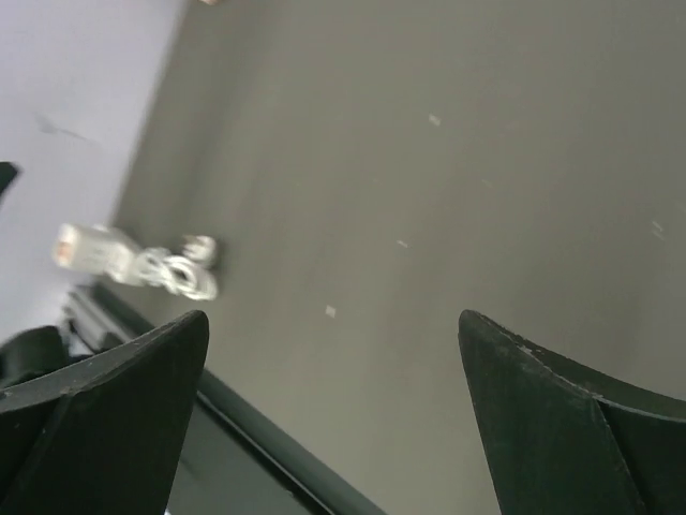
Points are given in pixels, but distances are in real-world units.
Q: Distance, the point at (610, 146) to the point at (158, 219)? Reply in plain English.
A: Just about 57.2 cm.
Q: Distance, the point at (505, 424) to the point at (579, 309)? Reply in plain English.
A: Just about 18.1 cm.
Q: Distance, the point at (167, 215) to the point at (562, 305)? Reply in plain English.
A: Just about 53.1 cm.
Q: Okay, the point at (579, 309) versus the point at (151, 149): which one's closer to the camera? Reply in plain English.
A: The point at (579, 309) is nearer.
